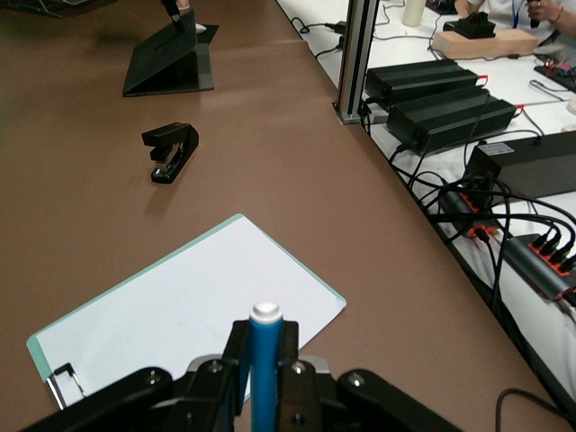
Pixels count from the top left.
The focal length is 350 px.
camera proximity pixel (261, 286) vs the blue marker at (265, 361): The blue marker at (265, 361).
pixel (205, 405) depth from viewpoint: 3.7 inches.
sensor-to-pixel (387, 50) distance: 43.8 inches.
